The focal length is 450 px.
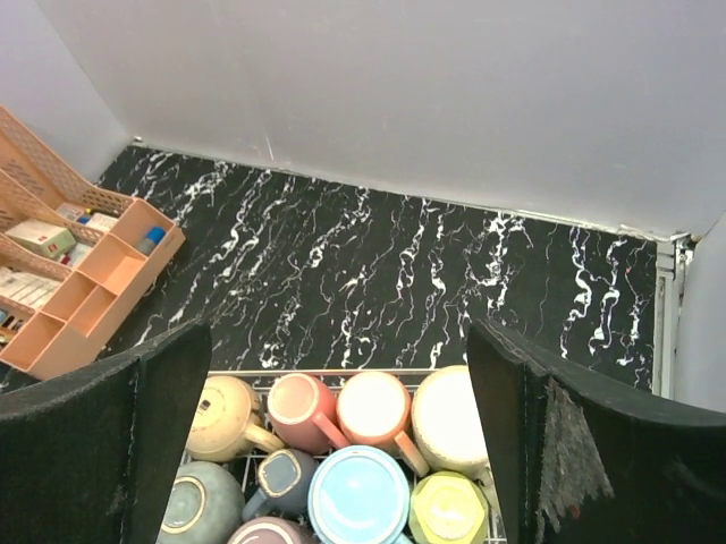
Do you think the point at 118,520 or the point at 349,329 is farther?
the point at 349,329

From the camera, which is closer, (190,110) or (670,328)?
(670,328)

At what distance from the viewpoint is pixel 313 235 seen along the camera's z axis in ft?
2.658

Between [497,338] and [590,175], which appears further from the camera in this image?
[590,175]

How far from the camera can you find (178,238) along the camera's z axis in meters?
0.825

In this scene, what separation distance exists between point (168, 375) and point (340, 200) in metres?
0.756

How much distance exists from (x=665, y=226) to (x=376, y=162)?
0.500 metres

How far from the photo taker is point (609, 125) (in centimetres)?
62.2

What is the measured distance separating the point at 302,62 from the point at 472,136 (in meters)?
0.301

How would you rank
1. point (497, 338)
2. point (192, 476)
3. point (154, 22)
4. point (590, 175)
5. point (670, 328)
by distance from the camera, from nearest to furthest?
1. point (497, 338)
2. point (192, 476)
3. point (670, 328)
4. point (590, 175)
5. point (154, 22)

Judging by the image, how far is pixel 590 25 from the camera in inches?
21.09

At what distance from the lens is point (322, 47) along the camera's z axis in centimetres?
68.7

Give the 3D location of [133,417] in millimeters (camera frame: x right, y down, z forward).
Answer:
(-50, 31, 96)

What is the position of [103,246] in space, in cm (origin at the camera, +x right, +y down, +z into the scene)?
(-43.8, -5.0, 74.5)

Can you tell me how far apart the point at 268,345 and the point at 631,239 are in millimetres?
611

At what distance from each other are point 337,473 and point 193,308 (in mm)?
419

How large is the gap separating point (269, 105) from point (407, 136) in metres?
0.266

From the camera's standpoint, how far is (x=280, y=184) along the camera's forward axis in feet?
2.937

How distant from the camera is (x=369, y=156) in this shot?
830 millimetres

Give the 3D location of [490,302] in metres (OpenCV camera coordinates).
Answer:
(0.196, 0.040, 0.692)

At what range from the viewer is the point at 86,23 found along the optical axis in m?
0.816

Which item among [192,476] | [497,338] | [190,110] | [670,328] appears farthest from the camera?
[190,110]

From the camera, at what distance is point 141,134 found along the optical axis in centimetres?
102.2
